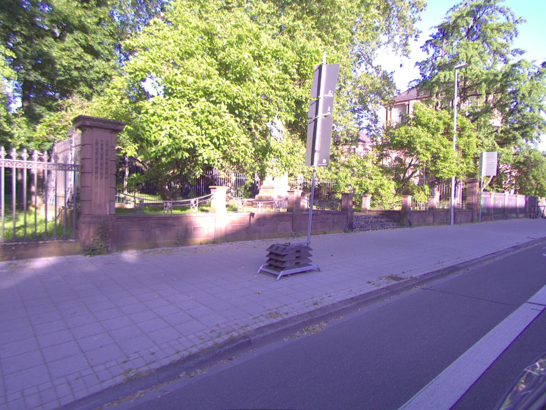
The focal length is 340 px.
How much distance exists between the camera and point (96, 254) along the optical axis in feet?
22.2

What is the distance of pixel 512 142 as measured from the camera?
27563mm

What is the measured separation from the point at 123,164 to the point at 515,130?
29.2m

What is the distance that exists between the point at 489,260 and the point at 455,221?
1244 cm

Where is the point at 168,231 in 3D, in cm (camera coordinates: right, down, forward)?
(-253, 62, 808)

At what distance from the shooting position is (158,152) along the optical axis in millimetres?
7436

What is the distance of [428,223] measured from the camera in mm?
17818

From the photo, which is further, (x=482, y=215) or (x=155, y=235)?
(x=482, y=215)

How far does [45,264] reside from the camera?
5.82 metres

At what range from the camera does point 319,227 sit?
470 inches

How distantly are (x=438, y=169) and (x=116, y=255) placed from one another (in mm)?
19468

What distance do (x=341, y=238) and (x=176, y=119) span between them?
6453mm

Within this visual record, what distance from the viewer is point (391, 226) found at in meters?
15.2

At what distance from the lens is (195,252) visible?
756 centimetres

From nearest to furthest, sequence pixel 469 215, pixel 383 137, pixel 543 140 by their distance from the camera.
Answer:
pixel 469 215, pixel 383 137, pixel 543 140

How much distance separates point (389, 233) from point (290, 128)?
5.29 metres

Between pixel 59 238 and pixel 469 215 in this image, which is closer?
pixel 59 238

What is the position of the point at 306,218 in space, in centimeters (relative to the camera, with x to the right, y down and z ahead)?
(112, 42, 1147)

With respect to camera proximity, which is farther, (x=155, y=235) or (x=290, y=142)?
(x=290, y=142)

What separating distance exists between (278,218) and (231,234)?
1.85 meters

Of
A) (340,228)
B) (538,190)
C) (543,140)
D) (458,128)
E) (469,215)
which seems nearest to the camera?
(340,228)

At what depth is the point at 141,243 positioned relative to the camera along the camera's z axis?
7665mm

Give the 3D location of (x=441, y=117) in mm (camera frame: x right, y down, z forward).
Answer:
(9970, -5003, 20384)
